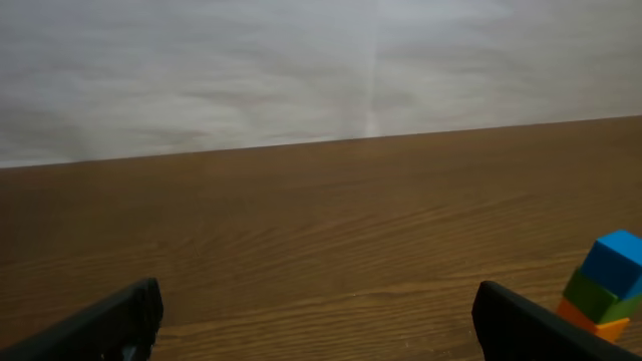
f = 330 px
checking depth order, pixel x=452, y=253 or pixel x=498, y=206 nearer the camera?
Answer:
Pixel x=452, y=253
How much further from the camera does pixel x=106, y=223 appear to be than pixel x=196, y=265 in metres?
Answer:
0.067 m
Pixel x=81, y=128 — depth in metres?
Answer:
0.557 m
From the camera, how far is pixel x=437, y=222 in metres?
Answer:
0.428 m
How far into the scene is pixel x=571, y=97, counting from the camera in metres?
Answer:
0.743 m
